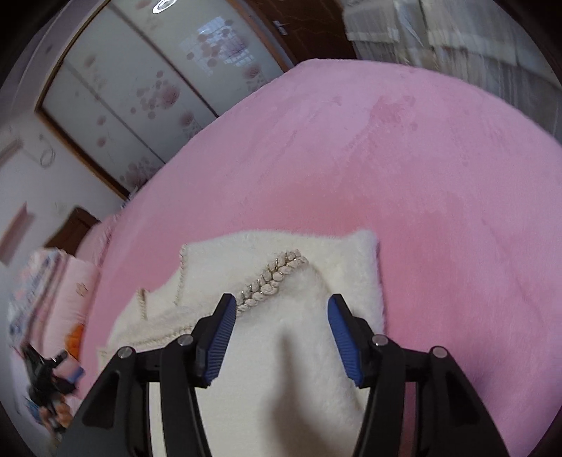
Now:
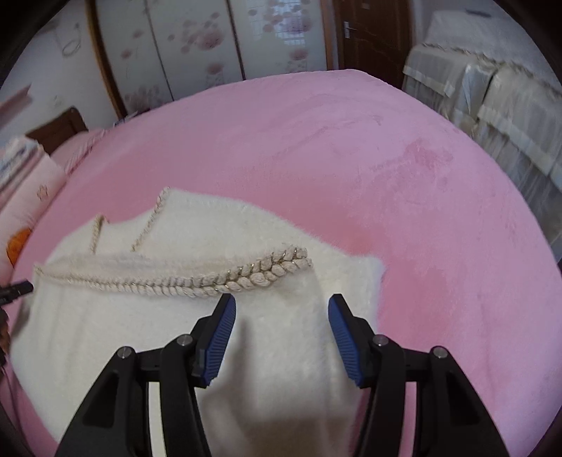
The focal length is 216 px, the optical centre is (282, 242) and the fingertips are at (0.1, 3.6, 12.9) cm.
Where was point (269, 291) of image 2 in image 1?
[279, 296]
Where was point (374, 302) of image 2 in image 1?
[371, 271]
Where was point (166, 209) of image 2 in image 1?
[190, 262]
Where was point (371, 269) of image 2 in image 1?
[360, 243]
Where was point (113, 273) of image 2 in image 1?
[164, 328]
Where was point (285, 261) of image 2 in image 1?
[280, 267]
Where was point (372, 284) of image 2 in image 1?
[364, 256]
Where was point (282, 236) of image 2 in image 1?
[284, 245]
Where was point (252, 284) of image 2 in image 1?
[264, 296]
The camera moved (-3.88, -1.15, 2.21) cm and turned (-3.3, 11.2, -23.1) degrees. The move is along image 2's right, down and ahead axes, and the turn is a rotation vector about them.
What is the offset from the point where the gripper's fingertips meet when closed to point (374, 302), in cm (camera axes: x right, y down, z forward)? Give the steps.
Same point in image 1: (371, 271)
Lens distortion: too large to triangulate
Estimated depth ≈ 13.4 cm
Right of the camera ≈ 6.3 cm
Down from the camera ≈ 4.1 cm
Offset = (right, down, depth) - fingertips = (6.3, 4.1, 13.4) - (0.1, 3.6, 12.9) = (6.2, 0.5, 0.5) cm
Between the fingers? no
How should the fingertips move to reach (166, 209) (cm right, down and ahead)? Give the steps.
Same point in image 1: (190, 262)
Lens distortion: too large to triangulate
Estimated depth ≈ 23.3 cm
Right of the camera ≈ -14.0 cm
Down from the camera ≈ -4.0 cm
Offset = (right, down, depth) - fingertips = (-14.0, -4.0, 23.3) - (0.1, 3.6, 12.9) = (-14.1, -7.6, 10.4) cm
Between the fingers? no
